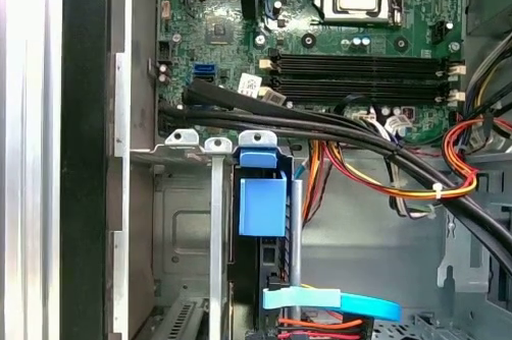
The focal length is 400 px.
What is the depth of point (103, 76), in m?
0.163
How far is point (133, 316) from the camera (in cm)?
26.0
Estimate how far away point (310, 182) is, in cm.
26.9
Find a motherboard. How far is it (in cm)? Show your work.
Position in the image: (310, 25)
Edge pixels: (158, 39), (462, 43)
Apparent size = sqrt((462 - 158)^2 + (43 - 39)^2) = 304 px
Actual size ≈ 24.5 cm
Distance from the camera = focal length * actual size / apparent size = 400 * 24.5 / 304 = 32.2 cm
